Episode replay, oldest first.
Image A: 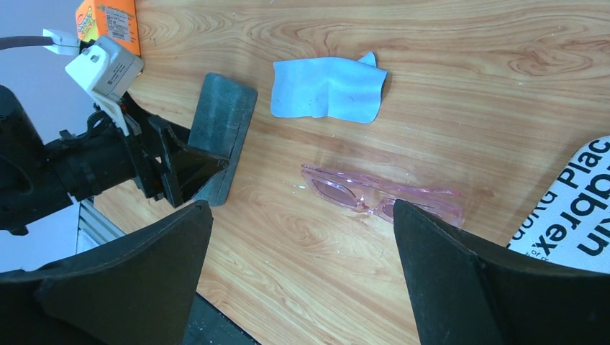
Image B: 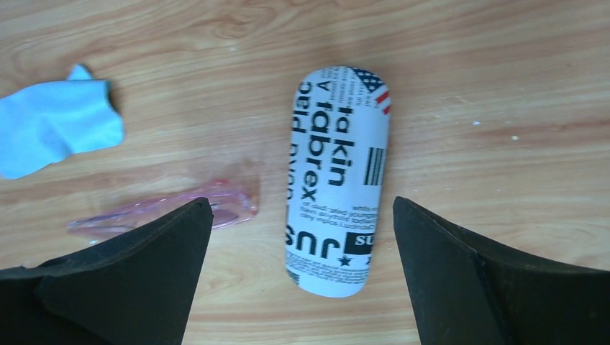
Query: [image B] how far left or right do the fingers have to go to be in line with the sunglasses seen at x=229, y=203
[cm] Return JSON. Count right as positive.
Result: {"right_cm": -5.3}
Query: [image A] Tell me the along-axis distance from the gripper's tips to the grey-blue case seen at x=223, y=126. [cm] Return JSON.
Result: {"answer_cm": 18.9}
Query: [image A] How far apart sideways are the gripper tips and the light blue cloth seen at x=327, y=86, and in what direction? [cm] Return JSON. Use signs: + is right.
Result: {"right_cm": 3.0}
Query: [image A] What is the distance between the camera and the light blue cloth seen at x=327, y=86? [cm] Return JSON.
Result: {"answer_cm": 30.3}
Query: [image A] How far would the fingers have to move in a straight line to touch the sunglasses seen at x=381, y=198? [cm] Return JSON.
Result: {"answer_cm": 15.4}
